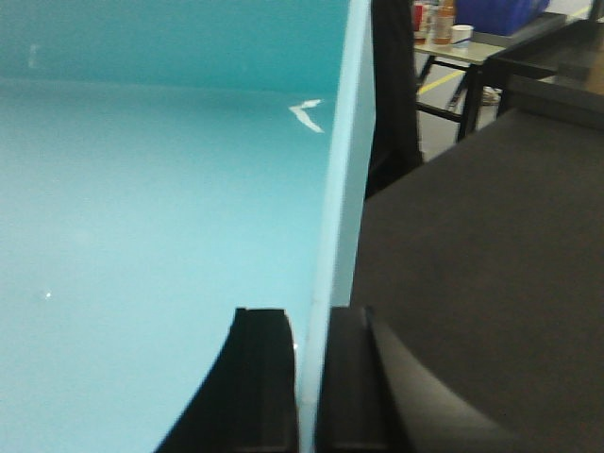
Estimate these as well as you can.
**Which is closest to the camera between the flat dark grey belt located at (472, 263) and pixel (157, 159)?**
pixel (157, 159)

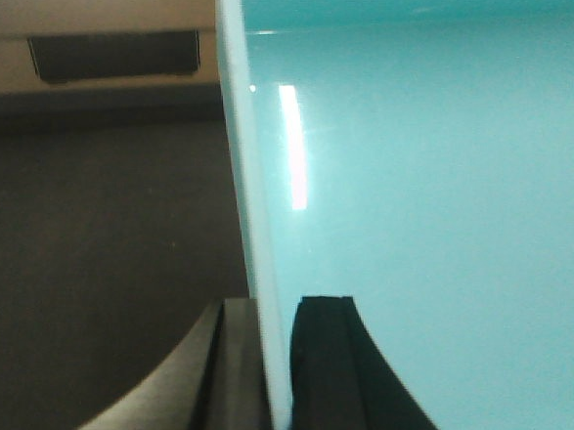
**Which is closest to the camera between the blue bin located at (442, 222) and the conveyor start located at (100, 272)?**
the blue bin

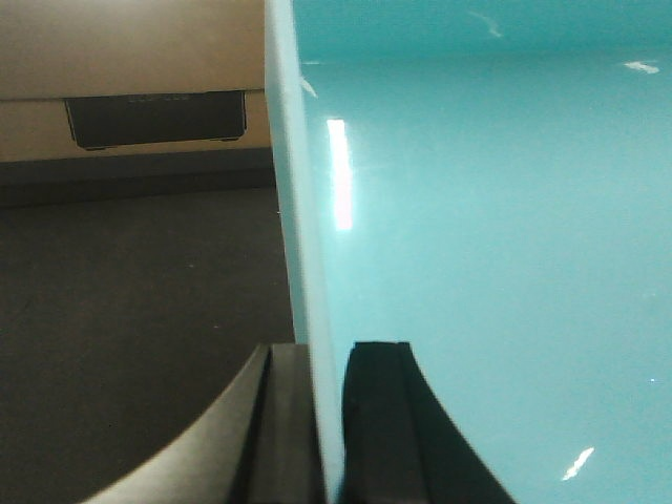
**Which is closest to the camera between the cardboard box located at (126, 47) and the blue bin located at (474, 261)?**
the blue bin

